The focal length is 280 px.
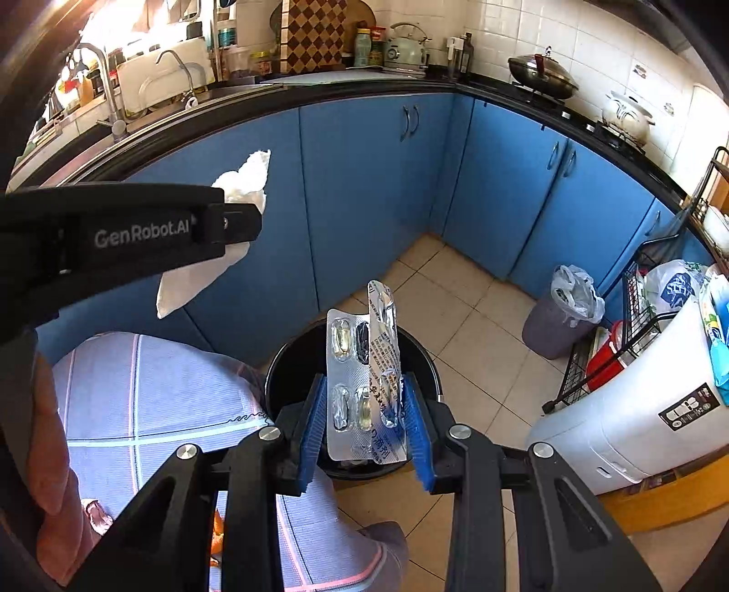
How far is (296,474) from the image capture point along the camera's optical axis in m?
0.064

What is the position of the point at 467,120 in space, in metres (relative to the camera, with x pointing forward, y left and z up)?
(0.839, -0.393, 0.721)

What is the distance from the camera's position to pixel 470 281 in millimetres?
1204

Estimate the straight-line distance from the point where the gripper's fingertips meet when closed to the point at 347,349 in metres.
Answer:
0.023

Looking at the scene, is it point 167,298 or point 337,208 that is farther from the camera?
point 337,208

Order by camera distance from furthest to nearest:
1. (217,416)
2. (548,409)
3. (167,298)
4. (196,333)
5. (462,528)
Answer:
(548,409) → (196,333) → (217,416) → (167,298) → (462,528)

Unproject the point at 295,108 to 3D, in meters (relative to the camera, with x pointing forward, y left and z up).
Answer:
(0.442, 0.139, 0.401)

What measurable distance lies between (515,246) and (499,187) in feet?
0.850

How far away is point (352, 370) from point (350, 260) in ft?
2.702

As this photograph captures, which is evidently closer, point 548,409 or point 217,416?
point 217,416

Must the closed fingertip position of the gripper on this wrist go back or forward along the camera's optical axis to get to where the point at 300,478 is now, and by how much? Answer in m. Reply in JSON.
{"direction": "back", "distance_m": 0.066}

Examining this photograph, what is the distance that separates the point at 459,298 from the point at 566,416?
65.9 cm

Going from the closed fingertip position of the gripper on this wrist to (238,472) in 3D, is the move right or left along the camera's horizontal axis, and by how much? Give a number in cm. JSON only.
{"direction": "left", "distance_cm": 3.3}

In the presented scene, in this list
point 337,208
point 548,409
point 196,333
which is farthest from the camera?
point 548,409

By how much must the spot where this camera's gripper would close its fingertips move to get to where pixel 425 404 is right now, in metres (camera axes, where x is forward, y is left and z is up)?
(-0.035, -0.020, 0.003)

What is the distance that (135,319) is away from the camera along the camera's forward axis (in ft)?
1.371

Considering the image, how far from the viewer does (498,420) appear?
81.9 centimetres

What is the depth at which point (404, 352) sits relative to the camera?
1.287ft

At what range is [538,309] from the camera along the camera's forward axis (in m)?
0.926

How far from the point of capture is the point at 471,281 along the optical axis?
120.5cm

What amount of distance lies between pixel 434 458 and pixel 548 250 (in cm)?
116.0

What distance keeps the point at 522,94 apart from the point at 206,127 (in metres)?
1.218

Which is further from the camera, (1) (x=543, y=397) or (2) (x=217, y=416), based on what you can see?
(1) (x=543, y=397)

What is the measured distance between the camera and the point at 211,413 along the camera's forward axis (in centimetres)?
23.0

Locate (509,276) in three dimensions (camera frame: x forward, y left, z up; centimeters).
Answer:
(116.0, -66.3, 15.2)

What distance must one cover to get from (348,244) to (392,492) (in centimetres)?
76.4

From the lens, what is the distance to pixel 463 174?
1014mm
